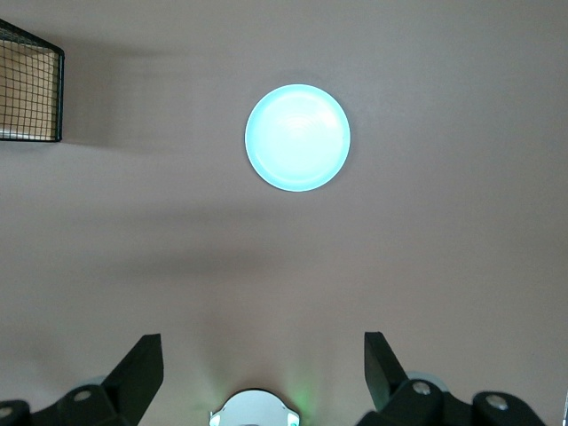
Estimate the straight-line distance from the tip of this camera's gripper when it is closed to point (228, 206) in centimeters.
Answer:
49.1

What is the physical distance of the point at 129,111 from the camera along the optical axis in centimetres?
60.6

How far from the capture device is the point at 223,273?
26.16 inches

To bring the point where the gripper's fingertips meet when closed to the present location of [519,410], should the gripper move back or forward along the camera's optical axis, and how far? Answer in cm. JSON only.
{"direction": "back", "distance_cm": 7.2}

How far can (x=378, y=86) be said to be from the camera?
23.59 inches

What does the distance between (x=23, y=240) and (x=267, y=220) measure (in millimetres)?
470

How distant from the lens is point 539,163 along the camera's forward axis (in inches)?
24.58

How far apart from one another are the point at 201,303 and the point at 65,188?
0.34m

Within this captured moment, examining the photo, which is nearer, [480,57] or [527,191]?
[480,57]

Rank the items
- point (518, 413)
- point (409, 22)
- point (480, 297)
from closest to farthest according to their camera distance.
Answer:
point (518, 413) → point (409, 22) → point (480, 297)

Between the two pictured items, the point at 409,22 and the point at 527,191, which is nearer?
the point at 409,22

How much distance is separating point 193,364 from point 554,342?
0.74m

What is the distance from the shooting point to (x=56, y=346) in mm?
694

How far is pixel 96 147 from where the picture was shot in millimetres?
618

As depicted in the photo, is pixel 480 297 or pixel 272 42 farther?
pixel 480 297

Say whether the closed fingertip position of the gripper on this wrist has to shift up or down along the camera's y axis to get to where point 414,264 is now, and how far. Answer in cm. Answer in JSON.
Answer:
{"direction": "down", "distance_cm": 3.6}

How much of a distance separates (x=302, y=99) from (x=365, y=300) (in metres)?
0.40

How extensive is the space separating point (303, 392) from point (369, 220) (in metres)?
0.39

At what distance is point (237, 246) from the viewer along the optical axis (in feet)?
2.15

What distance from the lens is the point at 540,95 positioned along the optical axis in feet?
1.97

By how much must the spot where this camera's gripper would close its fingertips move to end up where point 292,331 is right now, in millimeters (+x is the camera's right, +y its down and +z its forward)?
(23, 175, 524)

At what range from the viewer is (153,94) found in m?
0.60

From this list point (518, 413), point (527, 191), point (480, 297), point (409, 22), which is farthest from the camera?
point (480, 297)

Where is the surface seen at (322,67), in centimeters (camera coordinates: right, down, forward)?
(6.3, -25.6, 59.3)

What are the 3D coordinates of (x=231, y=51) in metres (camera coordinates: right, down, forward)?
(-0.095, -0.281, 0.587)

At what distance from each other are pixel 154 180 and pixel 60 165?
174 millimetres

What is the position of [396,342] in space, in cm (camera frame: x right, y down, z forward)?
(22.3, 25.9, 69.3)
